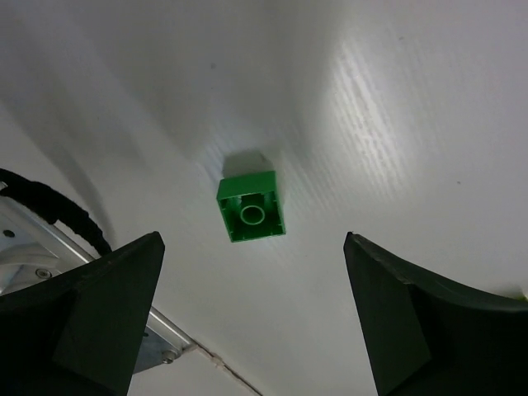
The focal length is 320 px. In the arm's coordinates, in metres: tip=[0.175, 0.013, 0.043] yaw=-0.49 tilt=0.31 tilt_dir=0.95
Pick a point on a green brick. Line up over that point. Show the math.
Green brick: at (248, 198)
Where the gripper would land: (251, 207)
Gap right in the picture ≈ -0.001 m
Gap up in the picture ≈ 0.003 m
Picture right, in the arm's axes = (cos(yaw), sin(yaw)) = (cos(-0.49), sin(-0.49)) = (0.882, -0.471)
Picture up, in the arm's axes = (-sin(yaw), cos(yaw)) = (0.471, 0.882)
Move = gap right * picture right + gap up * picture up = -0.001 * (0.882, -0.471) + 0.003 * (0.471, 0.882) = (0.001, 0.003) m
New position = tip + move = (0.175, 0.013) + (0.001, 0.003) = (0.176, 0.016) m
Length of the move = sqrt(0.001^2 + 0.003^2) = 0.003 m
Already lined up (within 0.02 m)? 0.003 < 0.02, so yes
